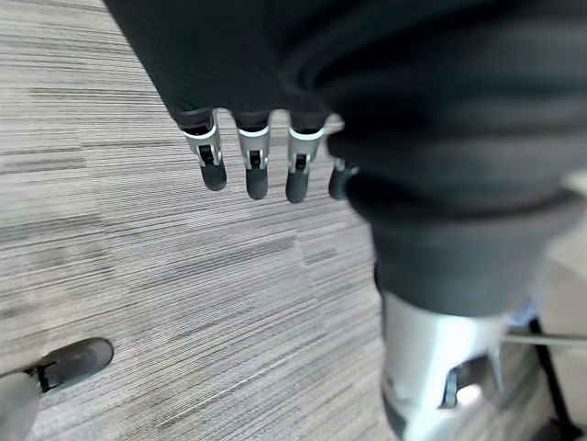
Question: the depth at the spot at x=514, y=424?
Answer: 41.8 inches from the camera.

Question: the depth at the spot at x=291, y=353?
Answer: 25.8 inches from the camera.

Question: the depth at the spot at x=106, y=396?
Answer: 18.9 inches from the camera.

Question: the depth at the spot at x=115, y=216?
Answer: 20.7 inches from the camera.

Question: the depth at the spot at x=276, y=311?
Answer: 25.7 inches from the camera.

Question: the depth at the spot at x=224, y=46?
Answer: 2.6 inches from the camera.

